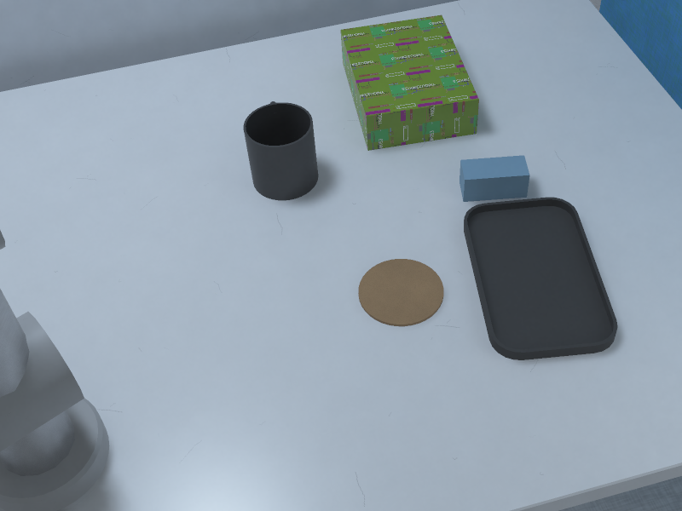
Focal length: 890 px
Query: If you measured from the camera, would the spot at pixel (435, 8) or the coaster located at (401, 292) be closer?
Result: It's the coaster located at (401, 292).
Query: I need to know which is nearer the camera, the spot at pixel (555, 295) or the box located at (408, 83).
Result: That would be the spot at pixel (555, 295).
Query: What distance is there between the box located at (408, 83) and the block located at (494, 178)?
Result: I'd say 20.6 cm.
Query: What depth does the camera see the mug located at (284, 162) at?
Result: It's 115.1 cm away.
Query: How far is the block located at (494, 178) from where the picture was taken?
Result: Looks like 115.1 cm.
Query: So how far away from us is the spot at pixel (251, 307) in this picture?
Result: Approximately 108.1 cm.
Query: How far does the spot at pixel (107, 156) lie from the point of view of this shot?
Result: It's roughly 128.5 cm from the lens.
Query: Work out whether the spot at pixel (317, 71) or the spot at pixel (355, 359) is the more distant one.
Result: It would be the spot at pixel (317, 71).
